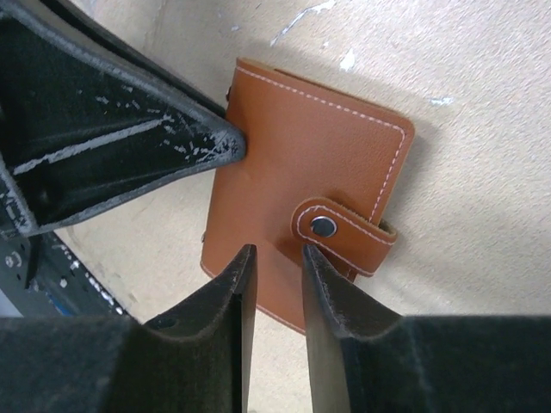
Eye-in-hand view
Estimate how far the small rivet at x=322, y=223 sits to the left or right of the gripper tips. Tell me briefly.
Answer: About 1.7 cm to the right, I think.
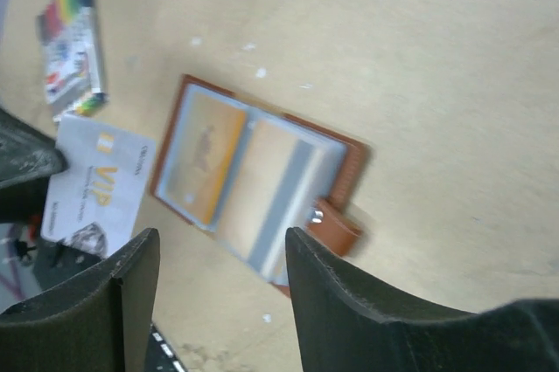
Estimate how far the pale credit card at x=96, y=191 sits to the left or right of the gripper tips. Tell me briefly.
Answer: About 7.4 cm to the left, I think.
